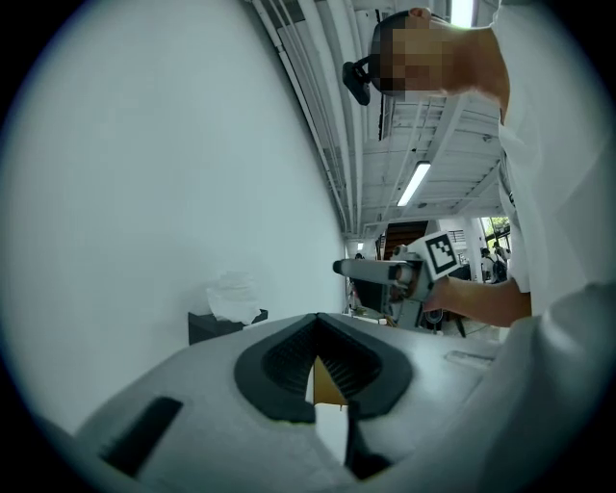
Q1. Give an estimate of the distance between point (x=363, y=209) and the roll seen at (x=232, y=293). Answer in cm. Reply in plain English.
A1. Approximately 365.8 centimetres.

Q2. Estimate depth: point (x=351, y=138). Answer in cm. Reply in plain English.
A2. Somewhere near 139.3 centimetres.

Q3. closest to cam between the roll seen at (x=232, y=293) and point (x=287, y=203)? Reply in plain English.
A3. the roll seen at (x=232, y=293)

Q4. From where this photo was taken, how far away is point (x=321, y=276)? Answer in cm. Reply in plain English.
A4. 145.3 centimetres.

Q5. the camera and point (x=406, y=307) less than 10 centimetres apart? Write 1 for yes and 0 for no.
A5. 0

Q6. Can you estimate how far point (x=351, y=138) is from point (x=321, y=276)? Answer in cm. Reply in plain English.
A6. Somewhere around 157.8 centimetres.

Q7. What's the range from the camera to point (x=441, y=244)? Answer in cm. Reply in plain English.
A7. About 17.2 centimetres from the camera.

Q8. Measure how far point (x=406, y=307) and point (x=231, y=252) are from each other. Answer in cm. Reply in plain English.
A8. approx 42.2 centimetres

